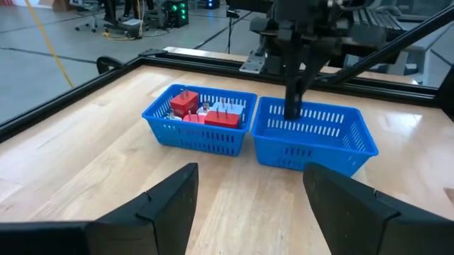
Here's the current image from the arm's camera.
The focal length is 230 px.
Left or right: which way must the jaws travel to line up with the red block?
left
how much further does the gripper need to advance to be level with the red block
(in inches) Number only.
9.9
